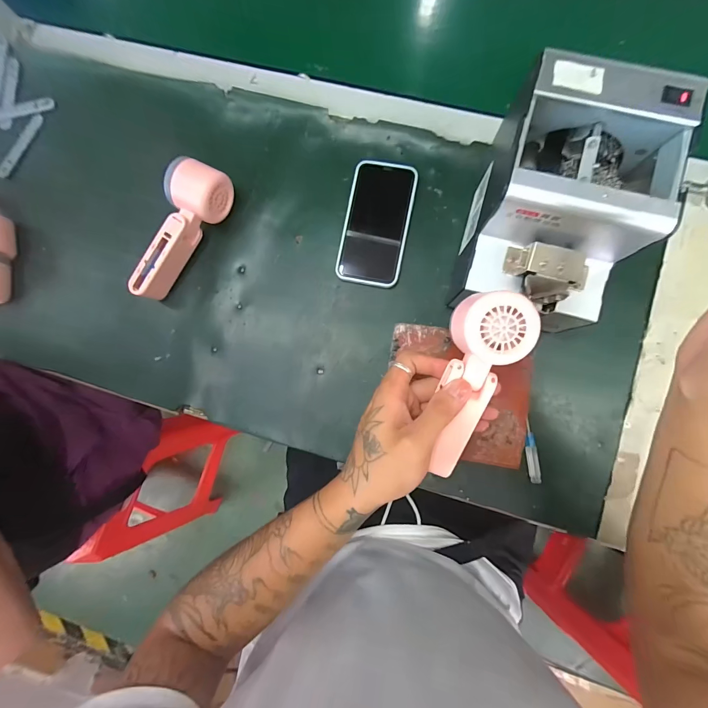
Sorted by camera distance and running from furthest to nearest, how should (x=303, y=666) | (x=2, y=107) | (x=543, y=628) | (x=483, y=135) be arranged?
(x=543, y=628) > (x=2, y=107) > (x=483, y=135) > (x=303, y=666)

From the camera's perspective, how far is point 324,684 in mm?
248

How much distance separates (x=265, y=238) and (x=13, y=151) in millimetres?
349

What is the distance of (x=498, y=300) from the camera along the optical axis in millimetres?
259

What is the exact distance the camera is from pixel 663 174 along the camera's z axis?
0.26 meters

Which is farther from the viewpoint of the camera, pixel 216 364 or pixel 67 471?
pixel 67 471

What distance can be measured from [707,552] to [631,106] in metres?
0.32

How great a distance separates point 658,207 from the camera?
241 mm

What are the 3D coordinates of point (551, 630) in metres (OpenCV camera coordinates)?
(0.642, 0.898, 1.099)

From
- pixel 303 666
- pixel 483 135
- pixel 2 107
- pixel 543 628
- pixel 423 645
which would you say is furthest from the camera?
pixel 543 628

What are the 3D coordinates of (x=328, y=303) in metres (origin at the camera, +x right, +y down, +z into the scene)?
(-0.031, -0.060, 0.404)

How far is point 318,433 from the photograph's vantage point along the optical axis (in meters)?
0.39

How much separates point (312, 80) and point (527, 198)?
1.105 feet

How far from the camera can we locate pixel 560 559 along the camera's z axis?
2.897ft

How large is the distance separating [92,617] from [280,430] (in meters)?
1.24

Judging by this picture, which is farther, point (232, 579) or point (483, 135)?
point (483, 135)

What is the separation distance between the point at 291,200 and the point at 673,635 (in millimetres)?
544

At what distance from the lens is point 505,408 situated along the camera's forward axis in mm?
344

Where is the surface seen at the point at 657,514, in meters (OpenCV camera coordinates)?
(0.220, 0.116, 0.245)

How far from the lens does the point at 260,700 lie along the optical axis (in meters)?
0.24

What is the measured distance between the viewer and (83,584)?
3.342 ft

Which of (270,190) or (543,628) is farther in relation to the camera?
(543,628)

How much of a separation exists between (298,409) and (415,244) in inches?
9.30
